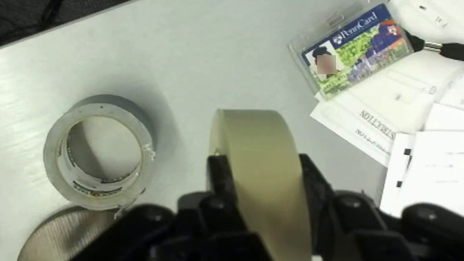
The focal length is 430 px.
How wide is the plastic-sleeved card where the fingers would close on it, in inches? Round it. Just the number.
2

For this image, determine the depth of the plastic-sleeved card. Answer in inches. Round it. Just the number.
16

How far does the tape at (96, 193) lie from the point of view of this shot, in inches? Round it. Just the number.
16

